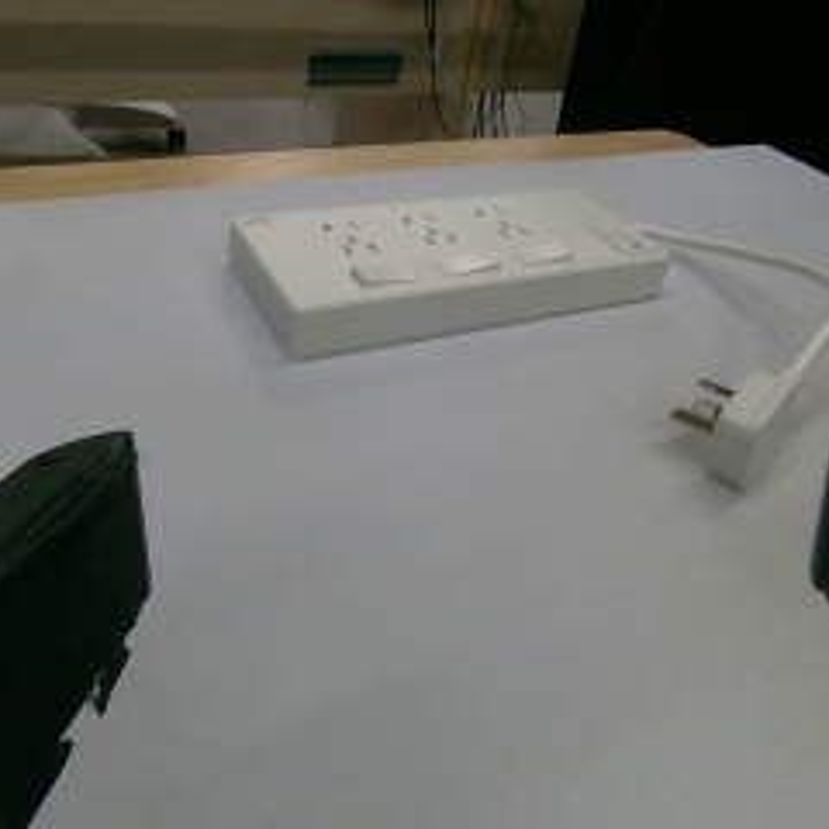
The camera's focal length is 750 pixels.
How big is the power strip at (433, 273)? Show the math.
Actual size: about 21.9 cm
Edge pixels: (245, 289), (669, 254)
Apparent size = sqrt((669 - 245)^2 + (289 - 254)^2) = 425 px
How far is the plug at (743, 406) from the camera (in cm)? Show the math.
Actual size: about 4.1 cm
Edge pixels: (704, 459), (769, 373)
Apparent size = sqrt((769 - 704)^2 + (459 - 373)^2) = 108 px
Distance = focal length * actual size / apparent size = 750 * 4.1 / 108 = 28.5 cm
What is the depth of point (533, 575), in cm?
24.5
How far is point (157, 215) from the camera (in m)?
0.40
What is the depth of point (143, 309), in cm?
33.3
